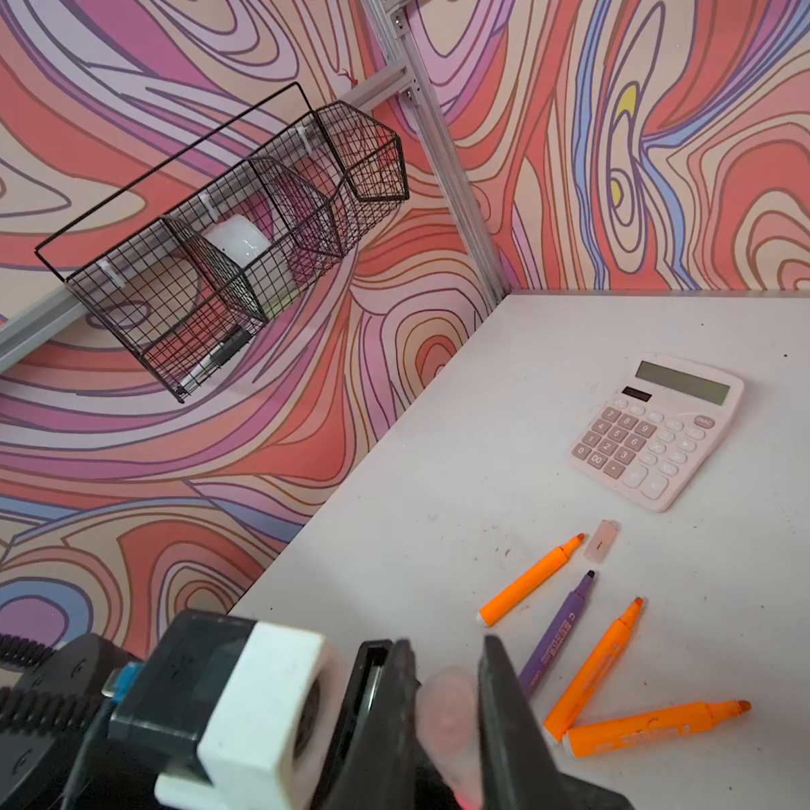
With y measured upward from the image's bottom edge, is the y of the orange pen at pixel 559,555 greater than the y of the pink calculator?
No

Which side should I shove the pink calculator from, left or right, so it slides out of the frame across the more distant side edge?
Right

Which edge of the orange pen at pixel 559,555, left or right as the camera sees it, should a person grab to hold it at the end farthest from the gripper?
Right

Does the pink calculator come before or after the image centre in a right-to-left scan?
Before

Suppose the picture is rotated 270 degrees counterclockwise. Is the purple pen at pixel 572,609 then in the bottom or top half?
Bottom

